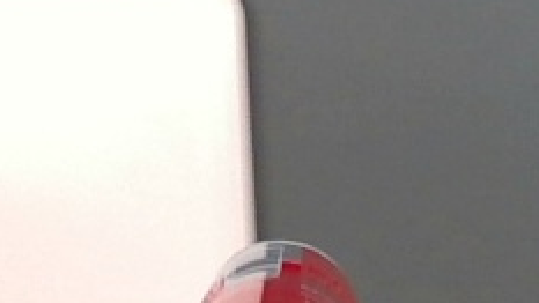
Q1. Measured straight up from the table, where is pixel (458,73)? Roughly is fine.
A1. About 0 cm

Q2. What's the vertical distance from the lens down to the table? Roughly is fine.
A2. About 56 cm

